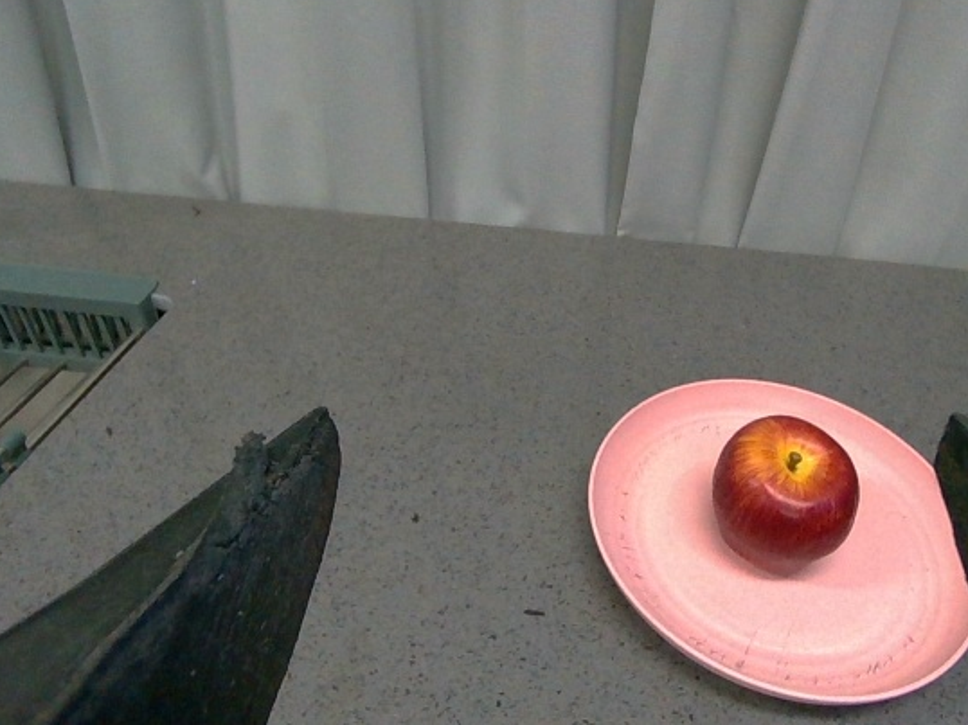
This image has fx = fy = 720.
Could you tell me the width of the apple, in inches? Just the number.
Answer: 3.1
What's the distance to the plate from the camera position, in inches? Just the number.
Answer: 15.4
